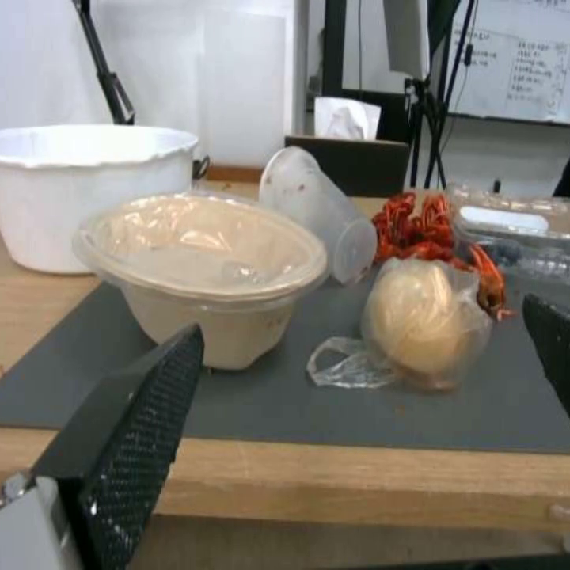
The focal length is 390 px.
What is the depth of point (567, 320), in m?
0.097
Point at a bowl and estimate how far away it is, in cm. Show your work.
Location: (214, 260)
Edge pixels: (145, 331), (241, 199)
Size in pixels = sqrt((241 - 145)^2 + (331 - 199)^2) = 163 px
Real size: about 13.2 cm
Depth = focal length * real size / size in pixels = 390 * 13.2 / 163 = 31.6 cm
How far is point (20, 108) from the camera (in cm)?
74.6
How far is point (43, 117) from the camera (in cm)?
75.3
